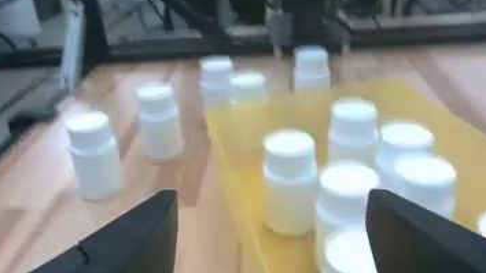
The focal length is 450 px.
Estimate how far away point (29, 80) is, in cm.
74.0
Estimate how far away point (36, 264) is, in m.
0.332
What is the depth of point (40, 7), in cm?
393.5
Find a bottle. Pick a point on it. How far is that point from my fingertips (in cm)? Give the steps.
Where the fingertips would meet: at (275, 205), depth ≈ 10.9 cm
Bottle: at (288, 162), depth ≈ 30.8 cm
Forward = object depth - fingertip depth = 30.8 - 10.9 = 19.9 cm
Right of the fingertips ≈ 2.9 cm
Down from the fingertips ≈ 0.4 cm
Straight-line distance = √(forward² + right² + down²) = √(19.9² + 2.9² + 0.4²) = 20.1 cm
